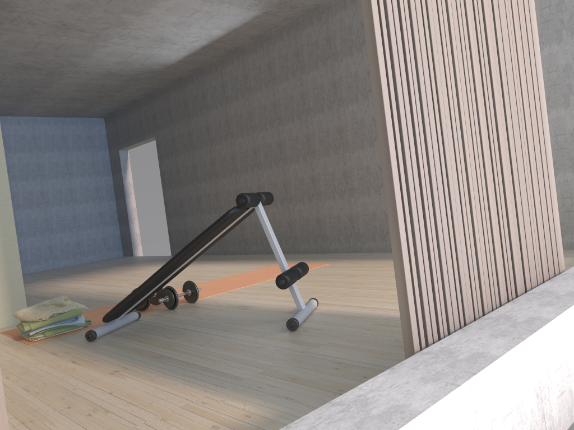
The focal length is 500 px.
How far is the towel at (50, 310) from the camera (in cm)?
335.1
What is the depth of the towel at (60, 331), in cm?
336.8
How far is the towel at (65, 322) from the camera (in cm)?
334.9
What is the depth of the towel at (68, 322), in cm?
337.4
